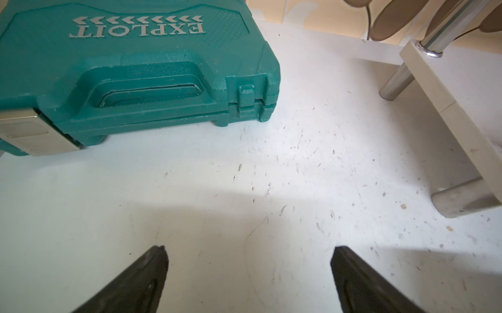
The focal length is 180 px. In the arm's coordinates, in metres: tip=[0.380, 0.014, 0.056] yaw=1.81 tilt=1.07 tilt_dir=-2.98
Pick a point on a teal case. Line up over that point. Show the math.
Teal case: at (136, 68)
Where the gripper would land: (242, 263)
Offset right in the picture ≈ -0.100 m
Offset up in the picture ≈ 0.133 m
Picture right, in the arm's axes = (cos(yaw), sin(yaw)) = (cos(1.81), sin(1.81)) = (-0.237, 0.972)
Picture up, in the arm's axes = (-sin(yaw), cos(yaw)) = (-0.972, -0.237)
Move = offset right × picture right + offset up × picture up = -0.100 × (-0.237, 0.972) + 0.133 × (-0.972, -0.237) = (-0.106, -0.129) m
Goal = tip + move = (0.380, 0.014) + (-0.106, -0.129) = (0.274, -0.115) m
Length of the move = √((-0.106)² + (-0.129)²) = 0.167 m
Lined up before moving (within 0.02 m)? 0.167 ≥ 0.02, so no
